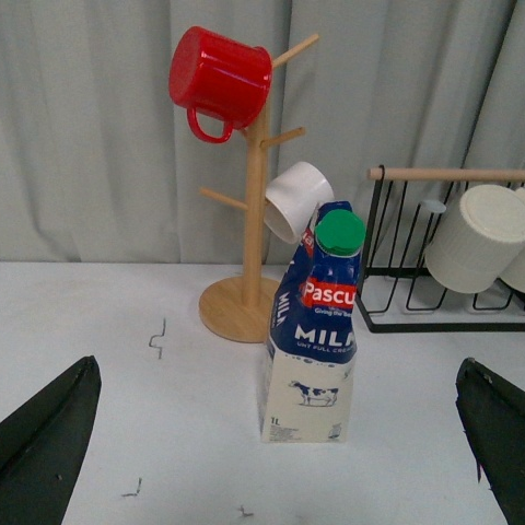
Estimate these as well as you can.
If both were identical tools, which would look smaller to this wrist camera, the green cap at (341, 232) or the small white mug at (302, 188)?
Answer: the small white mug
If the rule is 'grab the small white mug at (302, 188) unless it is farther from the camera than the green cap at (341, 232)', should the small white mug at (302, 188) be grabbed?
Answer: no
